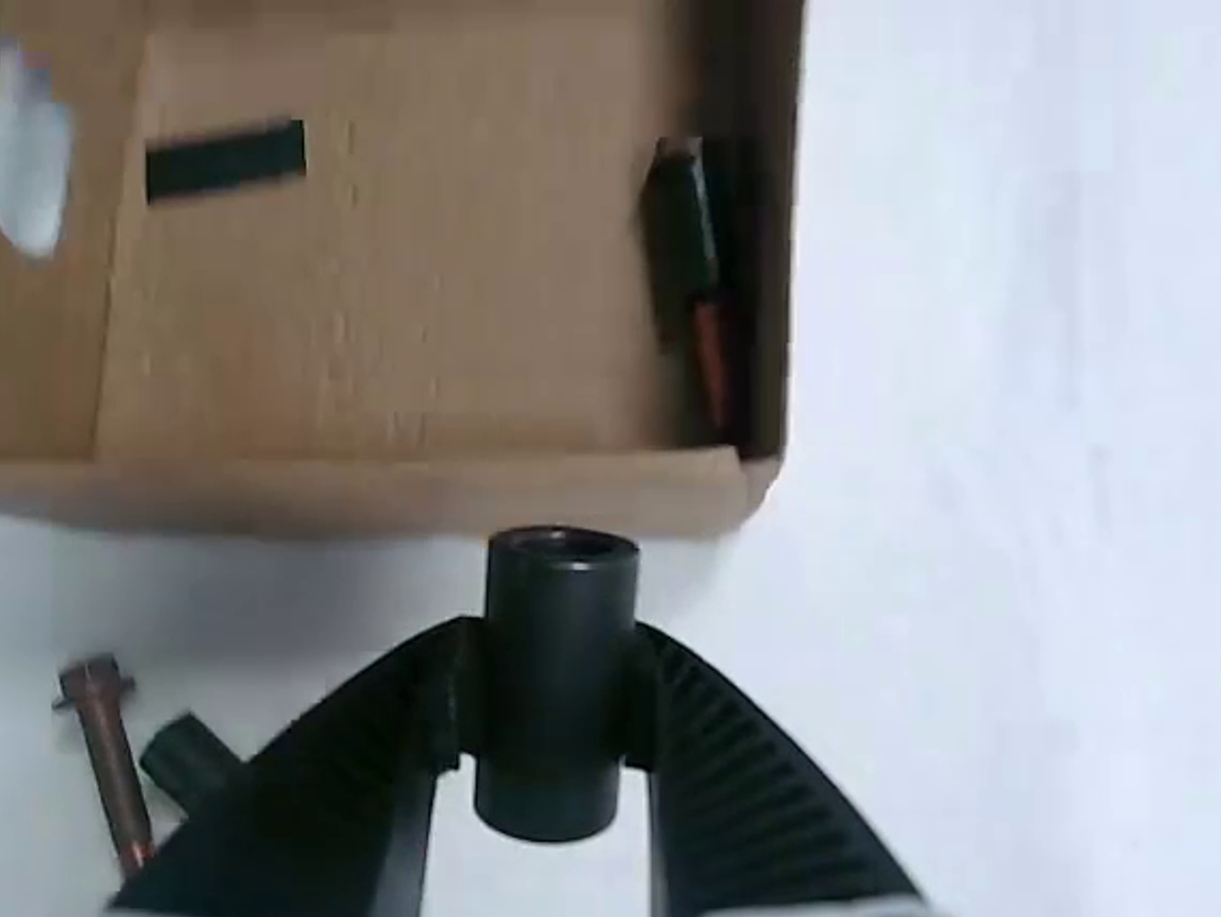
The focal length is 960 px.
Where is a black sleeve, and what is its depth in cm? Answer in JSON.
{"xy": [555, 645], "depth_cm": 12.6}
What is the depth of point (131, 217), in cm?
26.7
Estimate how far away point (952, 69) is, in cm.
23.9
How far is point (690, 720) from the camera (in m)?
0.12
